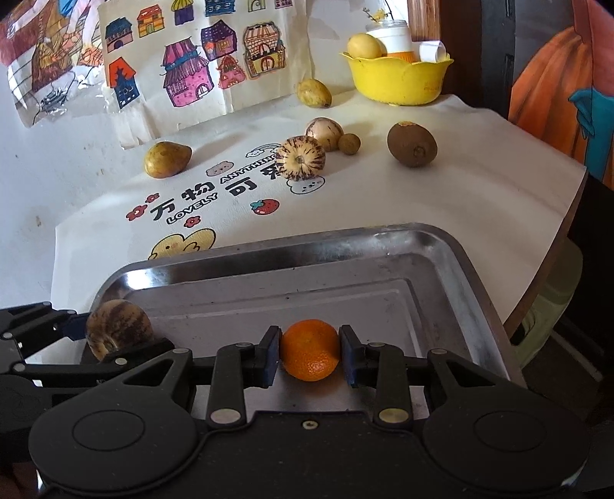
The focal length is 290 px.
From the point at (394, 91), how far is the printed cloth at (422, 200)?
[A] 28.5 centimetres
[B] 14.3 centimetres
=> A
which one closer to camera, the printed cloth at (422, 200) or the yellow bowl at (402, 82)?
[A] the yellow bowl
[B] the printed cloth
=> B
Estimate, in the real 3D scene, the distance from the small orange at (310, 351) to the point at (454, 248).
[A] 4.6 centimetres
[B] 9.2 centimetres
[C] 6.5 centimetres
[D] 13.1 centimetres
=> D
Distance of the point at (483, 199) relative to the steel tray at (453, 261)?
[A] 12.1 centimetres
[B] 23.9 centimetres
[C] 93.2 centimetres
[D] 47.2 centimetres
=> A
What's the distance to the steel tray at (453, 261) from the camera position?
[A] 41.7 centimetres
[B] 27.8 centimetres
[C] 18.6 centimetres
[D] 12.4 centimetres
=> C
